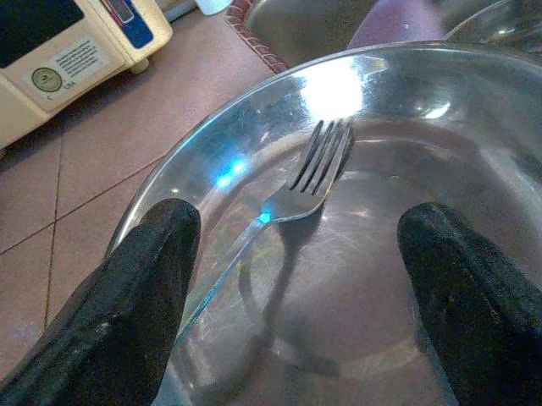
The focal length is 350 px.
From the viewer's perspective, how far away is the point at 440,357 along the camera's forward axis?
0.258ft

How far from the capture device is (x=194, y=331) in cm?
13.8

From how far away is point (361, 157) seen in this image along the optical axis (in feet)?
0.517

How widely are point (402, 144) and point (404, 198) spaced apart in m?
0.023

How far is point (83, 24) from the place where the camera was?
23.8cm

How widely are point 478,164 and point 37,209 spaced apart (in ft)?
0.883

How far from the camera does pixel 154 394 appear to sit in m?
0.070

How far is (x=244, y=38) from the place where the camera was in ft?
0.907

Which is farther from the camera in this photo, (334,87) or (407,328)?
(334,87)

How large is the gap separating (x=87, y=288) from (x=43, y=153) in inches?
10.92

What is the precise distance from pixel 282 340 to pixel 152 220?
73 millimetres

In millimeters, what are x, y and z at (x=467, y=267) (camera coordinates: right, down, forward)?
(38, 13, 67)

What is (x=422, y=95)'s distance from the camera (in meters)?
0.136

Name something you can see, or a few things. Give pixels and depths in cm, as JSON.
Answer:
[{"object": "fork", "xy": [313, 165], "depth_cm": 16.2}]

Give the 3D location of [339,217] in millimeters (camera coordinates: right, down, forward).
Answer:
(28, 6, 148)

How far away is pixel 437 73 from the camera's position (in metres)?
0.129

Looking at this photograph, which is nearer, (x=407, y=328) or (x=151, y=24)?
(x=407, y=328)
